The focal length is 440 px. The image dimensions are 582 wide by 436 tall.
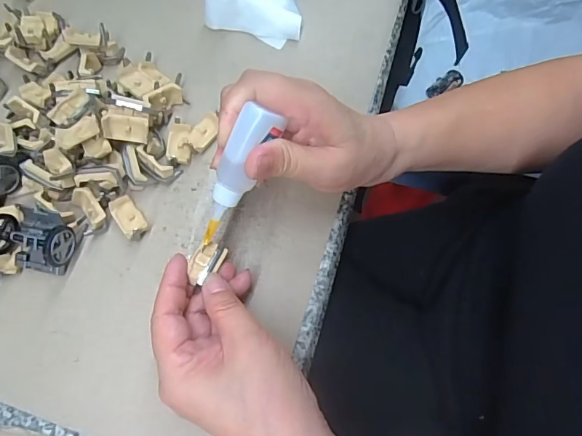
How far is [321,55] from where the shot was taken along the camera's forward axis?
36.7 cm

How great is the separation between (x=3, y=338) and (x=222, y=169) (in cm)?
19.5

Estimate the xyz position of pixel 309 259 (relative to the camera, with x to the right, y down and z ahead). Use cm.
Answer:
(1.3, 2.9, 30.7)

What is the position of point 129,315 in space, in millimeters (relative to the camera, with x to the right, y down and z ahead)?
(-109, 66, 295)

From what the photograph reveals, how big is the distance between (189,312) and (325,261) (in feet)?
0.320

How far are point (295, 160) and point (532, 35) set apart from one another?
2.090 feet

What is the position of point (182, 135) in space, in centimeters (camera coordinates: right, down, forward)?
(-8.3, -6.3, 33.3)

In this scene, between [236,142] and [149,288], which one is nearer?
[236,142]

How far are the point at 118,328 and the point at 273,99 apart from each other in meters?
0.183

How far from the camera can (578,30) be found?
2.226 feet

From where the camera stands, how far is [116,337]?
29.2 cm

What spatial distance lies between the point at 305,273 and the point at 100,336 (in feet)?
0.471

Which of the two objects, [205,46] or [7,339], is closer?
[7,339]

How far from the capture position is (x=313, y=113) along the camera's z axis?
0.243m

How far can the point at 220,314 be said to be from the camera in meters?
0.246

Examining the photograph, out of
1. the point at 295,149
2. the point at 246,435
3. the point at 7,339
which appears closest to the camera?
the point at 246,435

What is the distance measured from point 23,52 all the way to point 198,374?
0.312 metres

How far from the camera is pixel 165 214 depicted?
31.9 centimetres

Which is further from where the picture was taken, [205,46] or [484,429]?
[205,46]

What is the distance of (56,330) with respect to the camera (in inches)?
11.59

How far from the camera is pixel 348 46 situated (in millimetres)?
372

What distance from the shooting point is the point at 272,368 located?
22.7cm

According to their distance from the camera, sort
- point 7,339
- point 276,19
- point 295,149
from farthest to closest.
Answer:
point 276,19
point 7,339
point 295,149
